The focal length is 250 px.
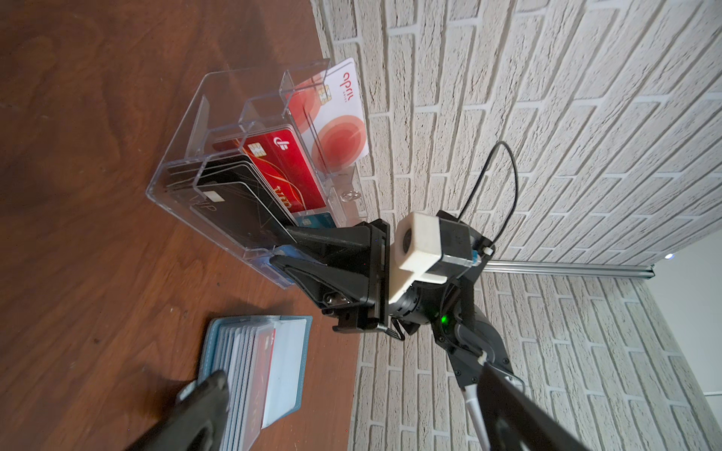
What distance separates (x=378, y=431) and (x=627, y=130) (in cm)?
91.1

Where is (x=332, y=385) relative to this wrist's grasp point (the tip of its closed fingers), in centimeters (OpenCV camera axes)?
(-4.6, 25.1, 45.2)

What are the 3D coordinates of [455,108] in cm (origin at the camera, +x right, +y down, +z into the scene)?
(20.1, -23.4, 50.1)

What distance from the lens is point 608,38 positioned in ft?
1.241

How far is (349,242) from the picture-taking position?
0.221 m

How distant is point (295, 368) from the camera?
0.974ft

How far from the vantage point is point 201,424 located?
0.076m

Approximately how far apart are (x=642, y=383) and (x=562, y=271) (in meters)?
0.334

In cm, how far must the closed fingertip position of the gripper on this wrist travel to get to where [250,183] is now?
12.5

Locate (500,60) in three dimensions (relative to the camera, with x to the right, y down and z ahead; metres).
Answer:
(0.244, -0.273, 0.423)

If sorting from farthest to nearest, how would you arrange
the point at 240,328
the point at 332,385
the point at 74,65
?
the point at 332,385
the point at 240,328
the point at 74,65

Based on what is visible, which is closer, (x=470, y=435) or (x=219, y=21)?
(x=219, y=21)

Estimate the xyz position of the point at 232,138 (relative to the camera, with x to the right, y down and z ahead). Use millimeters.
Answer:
(-78, -58, 163)

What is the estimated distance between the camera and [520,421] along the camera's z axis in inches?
2.73

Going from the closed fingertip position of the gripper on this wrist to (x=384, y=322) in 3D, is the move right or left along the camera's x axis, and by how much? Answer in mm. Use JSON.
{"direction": "right", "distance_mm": 26}

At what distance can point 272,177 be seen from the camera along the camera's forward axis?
19.5cm

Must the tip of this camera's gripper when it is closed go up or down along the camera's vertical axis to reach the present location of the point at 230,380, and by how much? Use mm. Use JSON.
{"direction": "down", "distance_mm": 54}

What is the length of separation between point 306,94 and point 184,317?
0.168 m

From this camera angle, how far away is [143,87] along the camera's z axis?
0.485 feet

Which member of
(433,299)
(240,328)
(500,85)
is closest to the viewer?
(240,328)

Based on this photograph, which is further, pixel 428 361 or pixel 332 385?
pixel 428 361

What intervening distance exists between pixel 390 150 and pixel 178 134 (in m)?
0.493

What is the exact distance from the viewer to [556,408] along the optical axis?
2.371 ft

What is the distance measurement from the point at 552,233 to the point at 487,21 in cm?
63.6

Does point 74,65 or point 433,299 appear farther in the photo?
point 433,299

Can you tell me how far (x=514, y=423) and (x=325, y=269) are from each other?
15.5 cm

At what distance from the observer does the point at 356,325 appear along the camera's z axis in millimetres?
220
